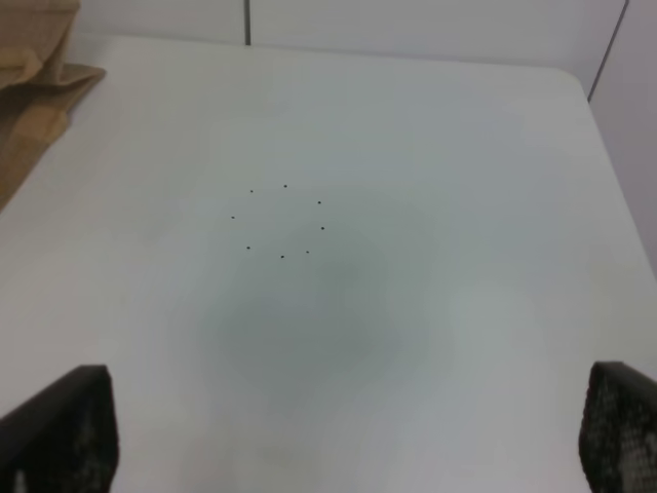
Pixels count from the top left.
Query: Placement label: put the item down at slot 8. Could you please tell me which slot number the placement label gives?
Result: The label gives slot 8.
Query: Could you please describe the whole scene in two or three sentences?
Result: A mostly empty, pale white surface fills the view, with a loose ring of small black dots on it. Something brown and creased, like paper or a paper bag, is partly visible at the upper left. Dark, textured gripper tips show at the lower left and lower right edges.
Query: What's the camera's distance to point (148, 440)? Round it.
Result: 39 centimeters
Query: what is distance of point (380, 229) to the camera
Round it.
Result: 52 centimeters
Query: Estimate how far from the lens point (548, 67) is. Round it.
Result: 70 centimeters
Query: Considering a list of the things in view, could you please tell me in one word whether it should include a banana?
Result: No
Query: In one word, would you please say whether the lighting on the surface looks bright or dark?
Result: Bright
Query: Which sits further from the lens, the bag located at (32, 91) or point (42, 309)?
Result: the bag located at (32, 91)
